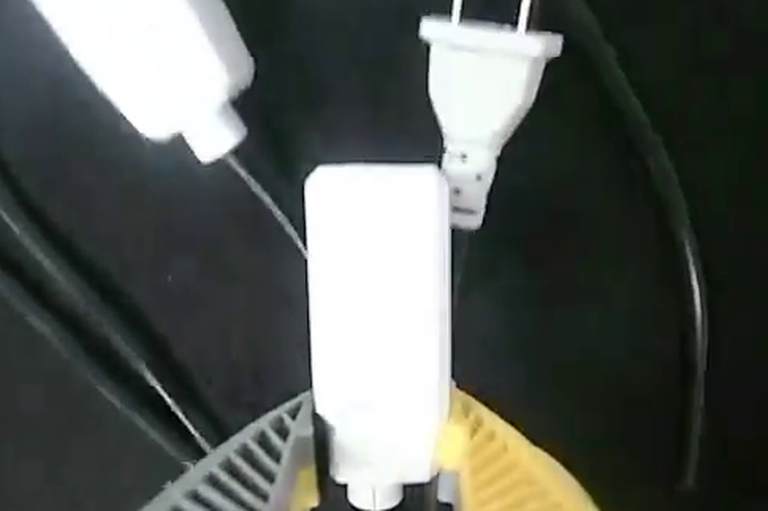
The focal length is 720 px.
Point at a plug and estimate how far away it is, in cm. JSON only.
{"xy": [491, 67], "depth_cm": 12.1}
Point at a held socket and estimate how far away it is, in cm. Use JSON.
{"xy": [379, 302], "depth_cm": 11.2}
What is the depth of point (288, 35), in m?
0.131
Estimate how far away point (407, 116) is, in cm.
13.5
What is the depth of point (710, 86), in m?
0.133
